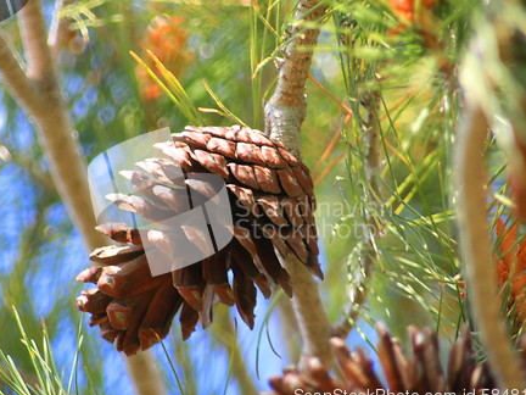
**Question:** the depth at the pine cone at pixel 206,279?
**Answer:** 33.6 centimetres

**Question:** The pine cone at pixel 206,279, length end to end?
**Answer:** 8.5 centimetres

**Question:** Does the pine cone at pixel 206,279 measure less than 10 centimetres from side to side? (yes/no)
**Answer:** Yes

